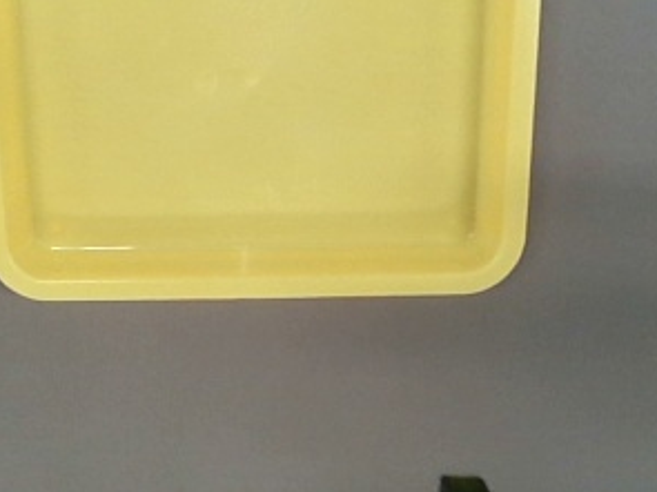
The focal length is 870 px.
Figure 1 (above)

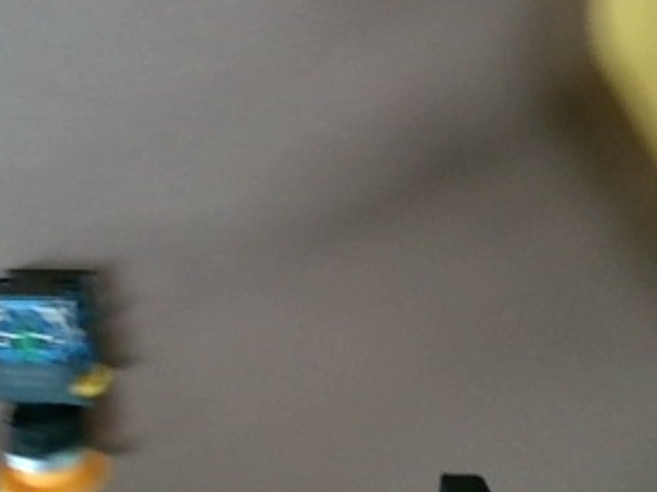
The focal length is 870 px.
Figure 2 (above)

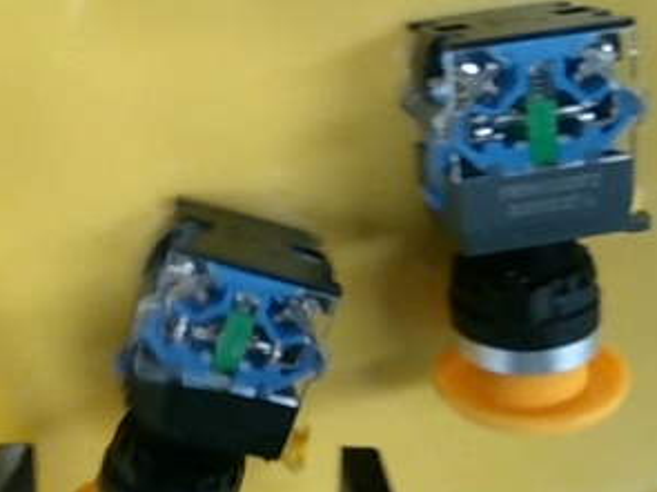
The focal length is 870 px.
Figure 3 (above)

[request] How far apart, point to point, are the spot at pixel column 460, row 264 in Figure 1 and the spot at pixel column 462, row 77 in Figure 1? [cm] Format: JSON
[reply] {"value_cm": 11.7}
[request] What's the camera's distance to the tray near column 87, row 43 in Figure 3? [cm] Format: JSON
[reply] {"value_cm": 15.9}
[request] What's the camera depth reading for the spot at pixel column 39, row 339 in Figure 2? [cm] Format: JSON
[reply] {"value_cm": 28.2}
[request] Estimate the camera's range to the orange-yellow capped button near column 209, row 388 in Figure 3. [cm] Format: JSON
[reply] {"value_cm": 16.1}
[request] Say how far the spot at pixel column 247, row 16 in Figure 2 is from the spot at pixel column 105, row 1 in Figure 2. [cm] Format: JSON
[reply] {"value_cm": 4.8}
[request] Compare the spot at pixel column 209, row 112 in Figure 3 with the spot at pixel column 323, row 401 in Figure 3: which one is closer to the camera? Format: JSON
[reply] {"value": "spot at pixel column 209, row 112 in Figure 3"}
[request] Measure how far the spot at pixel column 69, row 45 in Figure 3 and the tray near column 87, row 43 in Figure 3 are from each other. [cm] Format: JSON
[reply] {"value_cm": 0.3}
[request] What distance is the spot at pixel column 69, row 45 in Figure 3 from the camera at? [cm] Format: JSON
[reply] {"value_cm": 15.9}
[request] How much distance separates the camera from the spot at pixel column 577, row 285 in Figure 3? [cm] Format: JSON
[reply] {"value_cm": 16.7}
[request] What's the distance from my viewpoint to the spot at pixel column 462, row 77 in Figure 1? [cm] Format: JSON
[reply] {"value_cm": 53.7}
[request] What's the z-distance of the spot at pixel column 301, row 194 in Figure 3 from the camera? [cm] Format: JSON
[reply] {"value_cm": 18.0}
